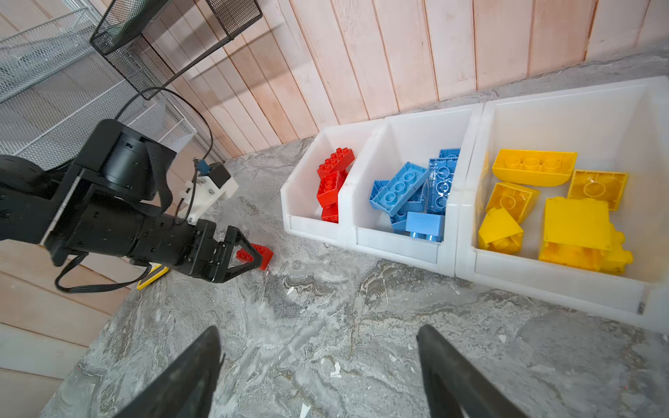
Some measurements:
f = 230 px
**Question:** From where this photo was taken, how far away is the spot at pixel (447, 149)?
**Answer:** I'd estimate 31.7 centimeters.

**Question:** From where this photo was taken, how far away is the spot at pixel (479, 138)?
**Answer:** I'd estimate 23.7 centimeters.

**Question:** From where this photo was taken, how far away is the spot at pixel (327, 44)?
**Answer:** I'd estimate 47.5 centimeters.

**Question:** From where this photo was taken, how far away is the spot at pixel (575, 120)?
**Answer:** I'd estimate 22.6 centimeters.

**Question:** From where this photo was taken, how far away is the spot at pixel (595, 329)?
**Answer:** I'd estimate 17.6 centimeters.

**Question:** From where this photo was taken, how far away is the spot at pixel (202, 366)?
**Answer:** I'd estimate 7.9 centimeters.

